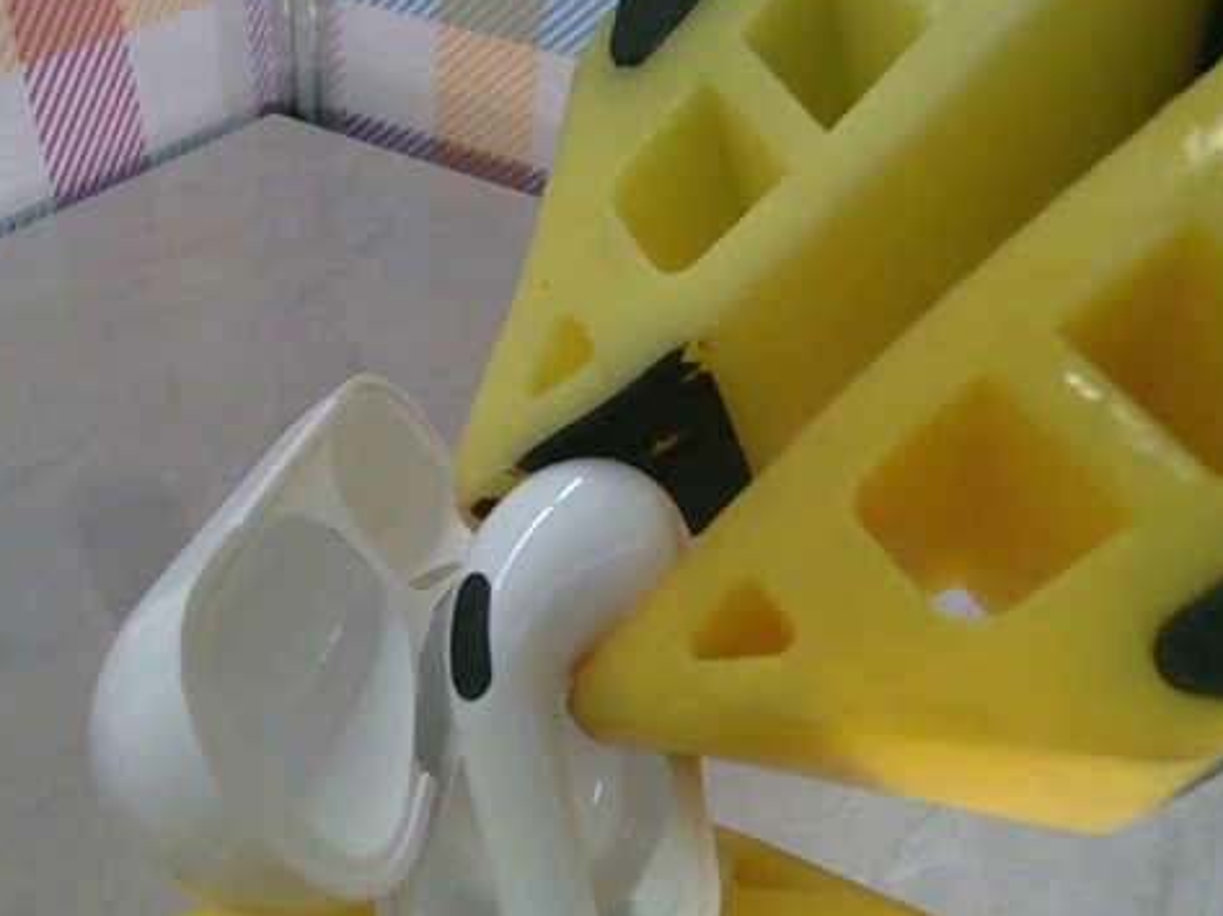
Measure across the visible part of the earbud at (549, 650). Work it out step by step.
True size: about 2.8 cm
Edge pixels: (496, 906), (590, 460)
Apparent size = sqrt((590 - 496)^2 + (906 - 460)^2) = 456 px
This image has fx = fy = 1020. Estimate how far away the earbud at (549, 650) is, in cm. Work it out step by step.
Depth = focal length * true size / apparent size = 1020 * 2.8 / 456 = 6.3 cm
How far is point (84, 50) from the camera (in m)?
0.65
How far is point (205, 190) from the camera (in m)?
0.69
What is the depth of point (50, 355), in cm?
52.8
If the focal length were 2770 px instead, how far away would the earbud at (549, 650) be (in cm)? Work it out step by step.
Depth = focal length * true size / apparent size = 2770 * 2.8 / 456 = 17.0 cm
